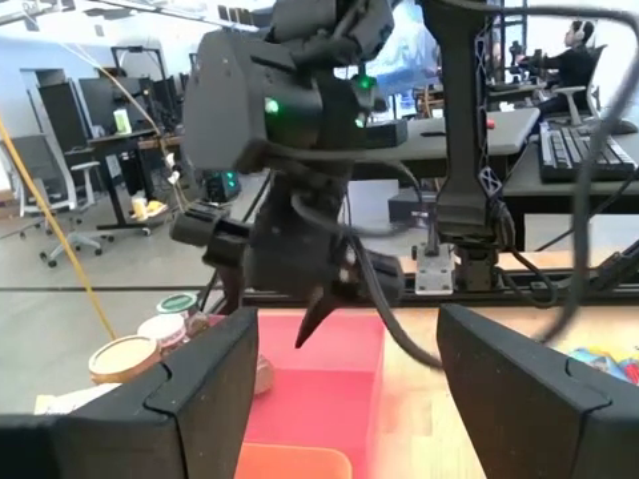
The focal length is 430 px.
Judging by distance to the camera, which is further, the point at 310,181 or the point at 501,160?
the point at 501,160

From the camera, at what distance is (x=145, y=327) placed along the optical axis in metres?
0.41

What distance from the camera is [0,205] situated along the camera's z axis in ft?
16.85

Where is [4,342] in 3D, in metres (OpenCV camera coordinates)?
(-1.879, 0.615, 2.480)

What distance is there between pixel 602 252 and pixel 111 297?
9.687 ft

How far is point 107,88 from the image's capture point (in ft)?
12.53

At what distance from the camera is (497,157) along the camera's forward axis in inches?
33.53

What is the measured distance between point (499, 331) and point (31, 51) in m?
5.89

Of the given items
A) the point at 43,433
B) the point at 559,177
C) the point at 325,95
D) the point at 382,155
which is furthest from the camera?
the point at 382,155

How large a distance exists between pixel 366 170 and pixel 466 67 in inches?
20.02

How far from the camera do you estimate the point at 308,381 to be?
480mm

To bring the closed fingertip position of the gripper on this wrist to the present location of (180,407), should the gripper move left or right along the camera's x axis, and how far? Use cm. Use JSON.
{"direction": "left", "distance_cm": 2.6}

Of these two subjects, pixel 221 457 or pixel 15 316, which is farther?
pixel 15 316

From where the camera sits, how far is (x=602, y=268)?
1.763 feet

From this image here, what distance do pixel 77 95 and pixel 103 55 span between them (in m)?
1.68

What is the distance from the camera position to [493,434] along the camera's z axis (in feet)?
0.27

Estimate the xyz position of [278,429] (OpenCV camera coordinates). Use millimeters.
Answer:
(-40, 185, 416)

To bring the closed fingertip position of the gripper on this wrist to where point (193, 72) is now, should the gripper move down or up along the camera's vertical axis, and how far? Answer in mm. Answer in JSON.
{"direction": "up", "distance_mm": 114}

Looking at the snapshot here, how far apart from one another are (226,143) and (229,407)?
6.87 inches

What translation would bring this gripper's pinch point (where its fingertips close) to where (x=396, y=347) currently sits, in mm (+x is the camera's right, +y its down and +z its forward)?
(85, 110, 409)

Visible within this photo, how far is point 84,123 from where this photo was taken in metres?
3.58

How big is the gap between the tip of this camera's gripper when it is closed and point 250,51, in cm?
18.4

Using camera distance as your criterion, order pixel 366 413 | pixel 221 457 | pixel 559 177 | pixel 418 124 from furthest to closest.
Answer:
1. pixel 418 124
2. pixel 559 177
3. pixel 366 413
4. pixel 221 457

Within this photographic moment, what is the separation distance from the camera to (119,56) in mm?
4721

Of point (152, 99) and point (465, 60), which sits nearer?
point (465, 60)

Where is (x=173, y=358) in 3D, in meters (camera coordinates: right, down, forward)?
(-0.026, 0.021, 0.075)

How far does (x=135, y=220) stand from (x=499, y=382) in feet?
15.28
